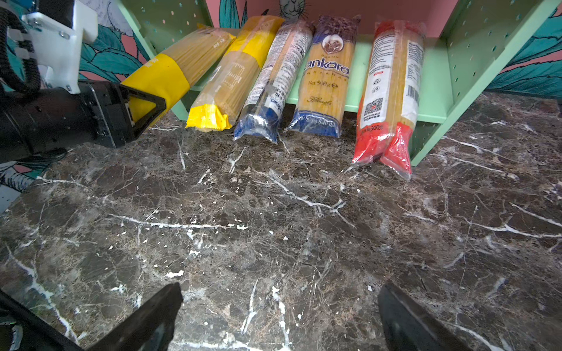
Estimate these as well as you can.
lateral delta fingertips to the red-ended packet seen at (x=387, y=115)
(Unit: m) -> right 0.140
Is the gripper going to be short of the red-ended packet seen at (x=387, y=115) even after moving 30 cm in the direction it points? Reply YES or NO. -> NO
